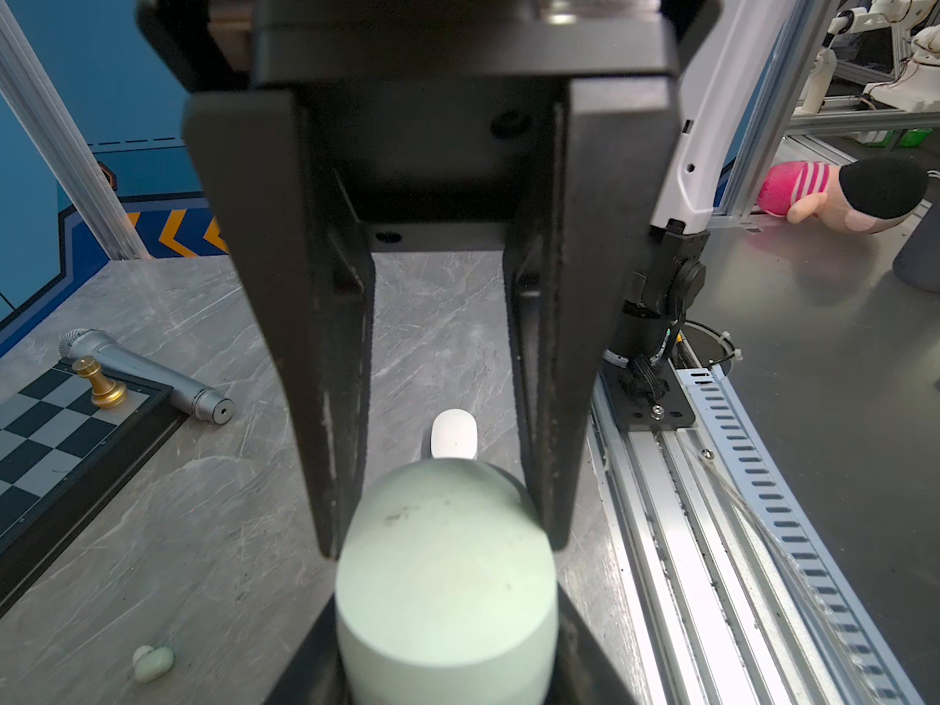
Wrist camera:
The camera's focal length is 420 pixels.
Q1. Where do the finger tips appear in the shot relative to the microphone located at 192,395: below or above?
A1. In the shot, the finger tips are below the microphone located at 192,395.

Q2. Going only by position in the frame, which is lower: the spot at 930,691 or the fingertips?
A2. In the frame, the spot at 930,691 appears lower than the fingertips.

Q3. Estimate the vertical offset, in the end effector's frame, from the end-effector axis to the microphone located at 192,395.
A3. Move the gripper 4.9 inches down.

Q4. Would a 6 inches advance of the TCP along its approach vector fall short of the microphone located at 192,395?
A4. yes

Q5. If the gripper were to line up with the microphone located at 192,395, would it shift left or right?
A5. Pretty sure it's left.

